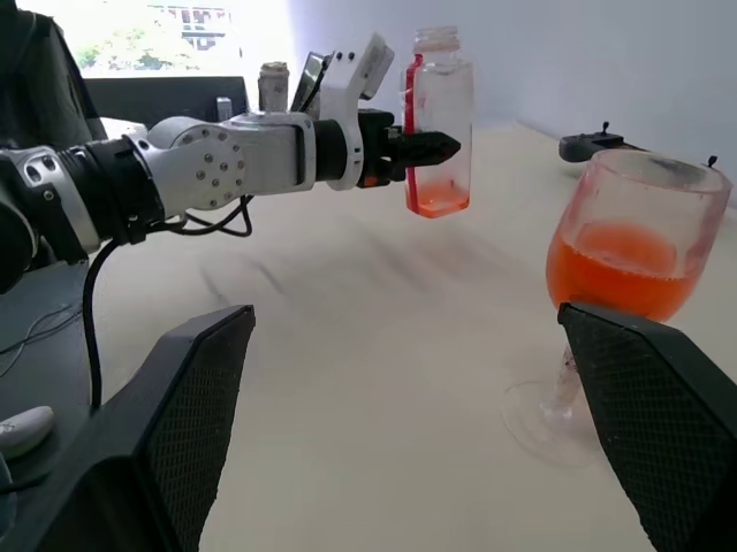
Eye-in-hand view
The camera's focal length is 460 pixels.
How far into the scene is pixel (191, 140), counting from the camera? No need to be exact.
Around 29 cm.

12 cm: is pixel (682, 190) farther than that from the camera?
yes

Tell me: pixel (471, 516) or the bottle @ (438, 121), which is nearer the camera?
Pixel (471, 516) is nearer the lens.

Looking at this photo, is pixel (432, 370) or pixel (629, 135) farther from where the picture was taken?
Pixel (629, 135) is the more distant one.

